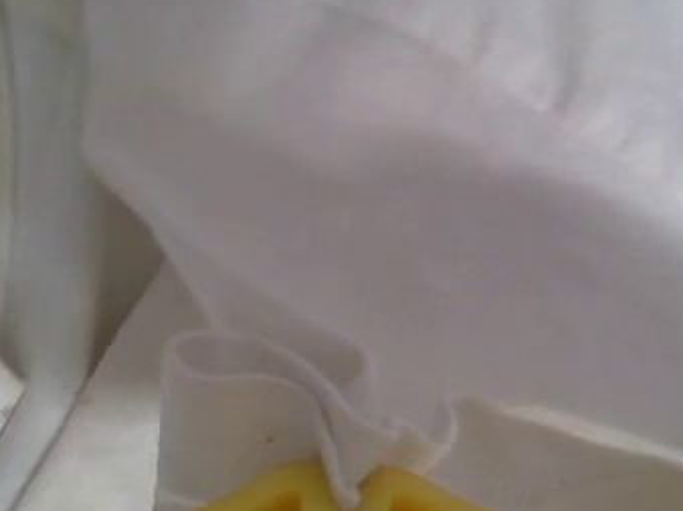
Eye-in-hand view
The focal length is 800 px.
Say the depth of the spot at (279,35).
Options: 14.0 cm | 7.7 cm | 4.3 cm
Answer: 14.0 cm
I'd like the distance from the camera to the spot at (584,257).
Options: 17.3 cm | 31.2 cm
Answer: 17.3 cm
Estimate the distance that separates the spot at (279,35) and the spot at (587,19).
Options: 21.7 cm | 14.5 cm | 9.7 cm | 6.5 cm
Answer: 6.5 cm
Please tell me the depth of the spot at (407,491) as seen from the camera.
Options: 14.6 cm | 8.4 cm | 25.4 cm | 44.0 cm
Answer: 8.4 cm
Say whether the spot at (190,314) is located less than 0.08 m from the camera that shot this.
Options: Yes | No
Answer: No
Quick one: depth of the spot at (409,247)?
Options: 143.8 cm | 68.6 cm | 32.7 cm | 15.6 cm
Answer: 15.6 cm
